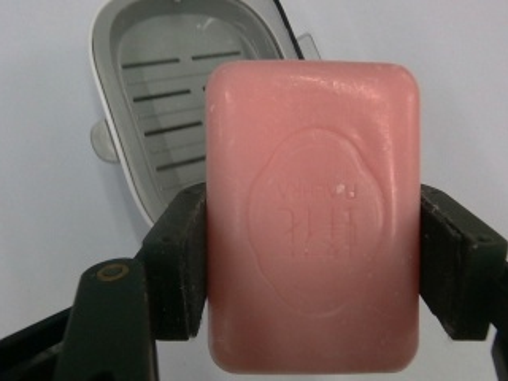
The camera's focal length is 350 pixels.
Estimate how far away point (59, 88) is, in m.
0.191
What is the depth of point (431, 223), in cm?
7.8
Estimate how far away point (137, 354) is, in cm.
4.7
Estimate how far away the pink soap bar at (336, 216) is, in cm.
8.2
